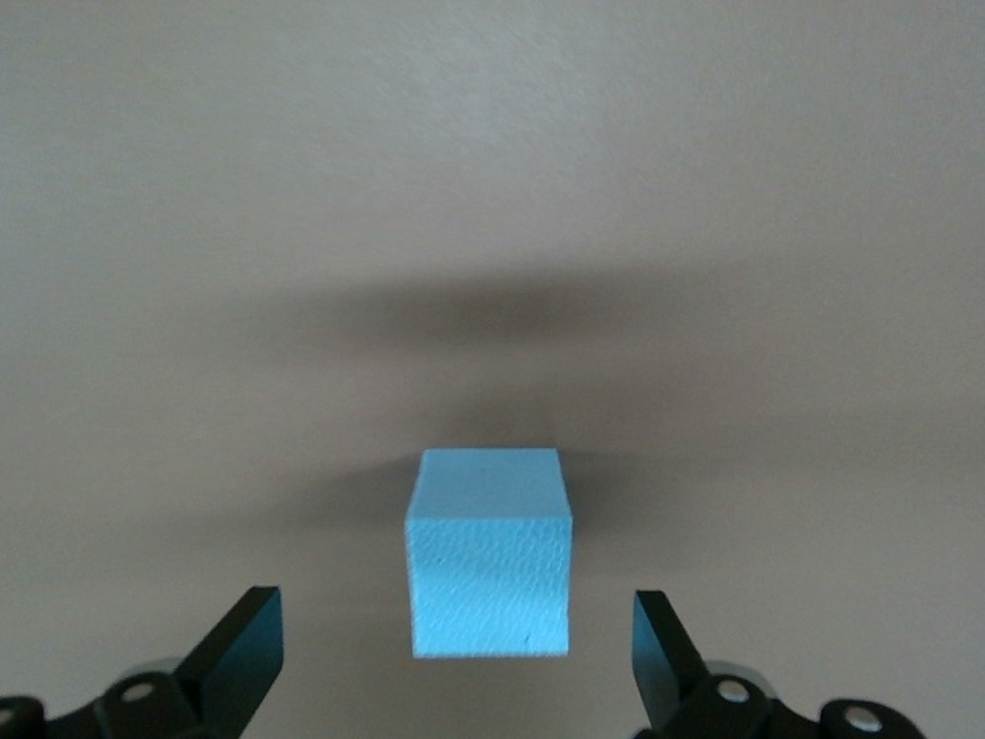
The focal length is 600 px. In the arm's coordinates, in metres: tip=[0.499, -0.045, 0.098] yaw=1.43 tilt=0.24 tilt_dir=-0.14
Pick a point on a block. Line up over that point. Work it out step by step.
Block: pixel (488, 571)
Where the gripper would land: (468, 502)
Error right in the image ~ 0.007 m
Error up in the image ~ -0.024 m
Image right, in the arm's axes = (cos(yaw), sin(yaw)) = (cos(1.43), sin(1.43)) = (0.140, 0.990)
Image up, in the arm's axes = (-sin(yaw), cos(yaw)) = (-0.990, 0.140)
Move = error right * image right + error up * image up = 0.007 * (0.140, 0.990) + (-0.024) * (-0.990, 0.140) = (0.025, 0.004) m
Target = tip + move = (0.499, -0.045) + (0.025, 0.004) = (0.524, -0.041) m
Distance to move = sqrt(0.025**2 + 0.004**2) = 0.025 m
Lined up before moving (within 0.02 m)? 0.025 >= 0.02, so no
